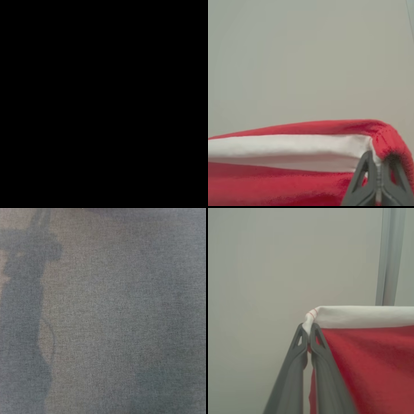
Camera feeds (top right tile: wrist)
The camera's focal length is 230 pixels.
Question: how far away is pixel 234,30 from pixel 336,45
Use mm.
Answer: about 187 mm

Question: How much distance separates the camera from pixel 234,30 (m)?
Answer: about 0.460 m

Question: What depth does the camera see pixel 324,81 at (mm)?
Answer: about 399 mm

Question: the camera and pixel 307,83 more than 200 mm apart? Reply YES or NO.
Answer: YES

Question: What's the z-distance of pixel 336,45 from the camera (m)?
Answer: about 0.380 m

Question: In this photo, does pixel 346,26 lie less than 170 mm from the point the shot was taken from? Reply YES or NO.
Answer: NO

